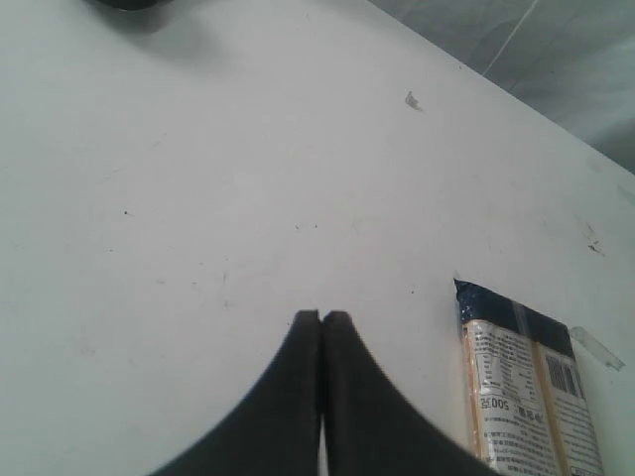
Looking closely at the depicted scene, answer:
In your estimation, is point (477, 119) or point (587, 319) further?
point (477, 119)

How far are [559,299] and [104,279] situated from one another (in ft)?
1.148

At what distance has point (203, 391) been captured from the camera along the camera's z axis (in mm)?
224

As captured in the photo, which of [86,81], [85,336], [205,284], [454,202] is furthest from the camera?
[454,202]

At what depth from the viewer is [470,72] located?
0.659 m

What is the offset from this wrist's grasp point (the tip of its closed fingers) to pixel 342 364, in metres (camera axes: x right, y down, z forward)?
(0.003, -0.005, -0.030)

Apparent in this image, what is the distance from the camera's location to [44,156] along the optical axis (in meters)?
0.270

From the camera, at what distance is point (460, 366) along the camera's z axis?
30.8 centimetres

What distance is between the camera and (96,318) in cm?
22.4

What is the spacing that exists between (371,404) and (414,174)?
0.372m

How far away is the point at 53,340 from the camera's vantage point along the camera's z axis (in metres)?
0.209

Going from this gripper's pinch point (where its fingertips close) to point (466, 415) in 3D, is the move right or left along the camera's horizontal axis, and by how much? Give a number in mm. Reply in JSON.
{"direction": "right", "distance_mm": 85}

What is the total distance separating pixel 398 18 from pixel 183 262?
1.999ft

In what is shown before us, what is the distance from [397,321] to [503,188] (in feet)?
0.797

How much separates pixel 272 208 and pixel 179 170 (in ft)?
0.211

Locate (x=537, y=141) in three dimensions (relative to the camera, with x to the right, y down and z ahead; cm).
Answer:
(27.2, -9.2, 60.5)

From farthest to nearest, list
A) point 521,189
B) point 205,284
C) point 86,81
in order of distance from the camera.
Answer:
point 521,189
point 86,81
point 205,284

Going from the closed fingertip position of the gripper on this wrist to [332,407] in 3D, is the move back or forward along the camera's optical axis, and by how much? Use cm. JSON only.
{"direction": "back", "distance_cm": 3.9}

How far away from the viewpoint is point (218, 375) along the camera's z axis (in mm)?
232

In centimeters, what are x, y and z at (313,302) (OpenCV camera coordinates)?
(-0.2, 5.1, 28.7)

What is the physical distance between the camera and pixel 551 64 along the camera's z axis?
0.720m

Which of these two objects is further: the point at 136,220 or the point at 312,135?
the point at 312,135

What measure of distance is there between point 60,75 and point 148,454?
24.2 centimetres

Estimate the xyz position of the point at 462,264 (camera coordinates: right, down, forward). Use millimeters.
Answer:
(114, 38, 381)

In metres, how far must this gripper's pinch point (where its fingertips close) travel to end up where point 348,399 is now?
0.042

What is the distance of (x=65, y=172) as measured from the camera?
0.269m
